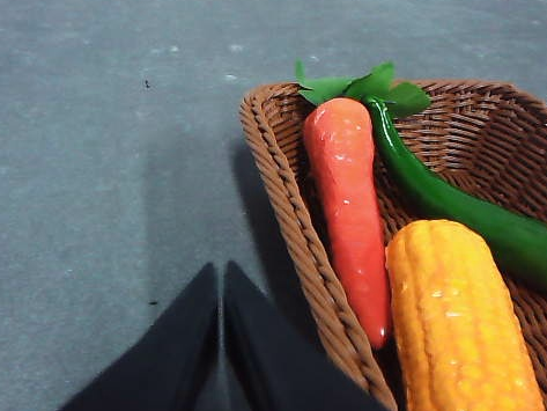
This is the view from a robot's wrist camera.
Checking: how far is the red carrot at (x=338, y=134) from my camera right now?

About 29.2 cm

